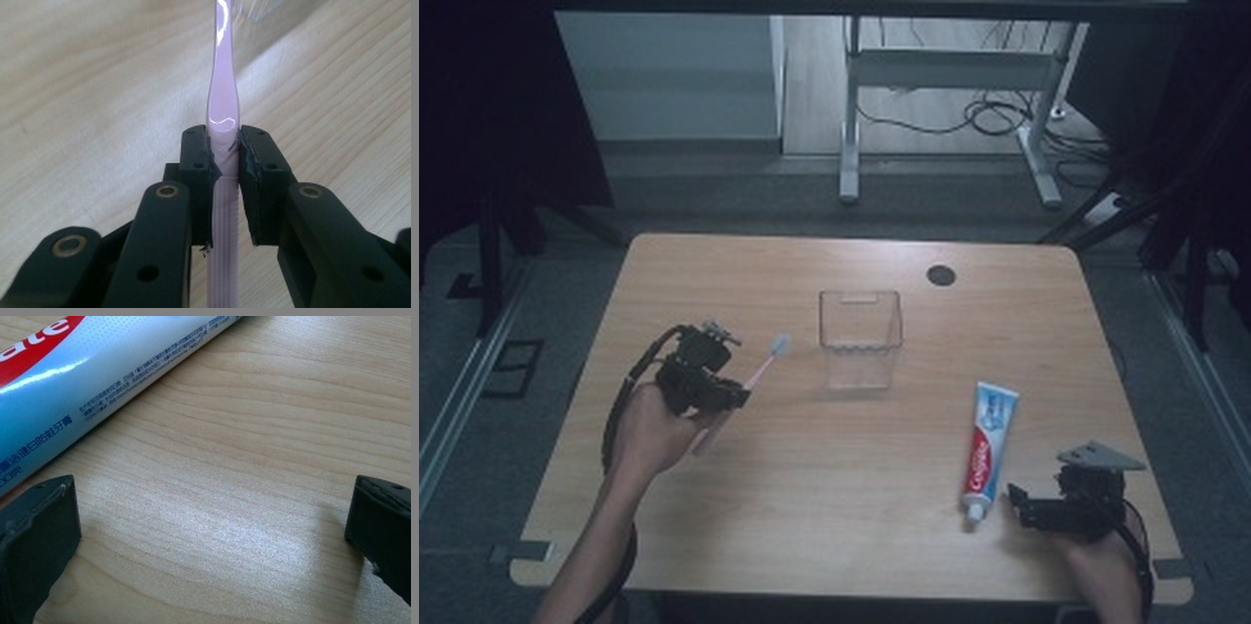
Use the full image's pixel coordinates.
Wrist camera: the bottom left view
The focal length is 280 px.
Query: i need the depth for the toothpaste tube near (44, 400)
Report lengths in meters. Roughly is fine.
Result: It's 0.09 m away.
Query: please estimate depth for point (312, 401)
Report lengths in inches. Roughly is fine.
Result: Depth: 5 in.
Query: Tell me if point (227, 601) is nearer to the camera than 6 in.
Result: yes
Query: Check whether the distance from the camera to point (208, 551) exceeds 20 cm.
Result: no
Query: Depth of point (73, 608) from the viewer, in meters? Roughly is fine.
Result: Somewhere near 0.09 m.
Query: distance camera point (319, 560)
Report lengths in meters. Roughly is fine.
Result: Roughly 0.10 m from the viewpoint.
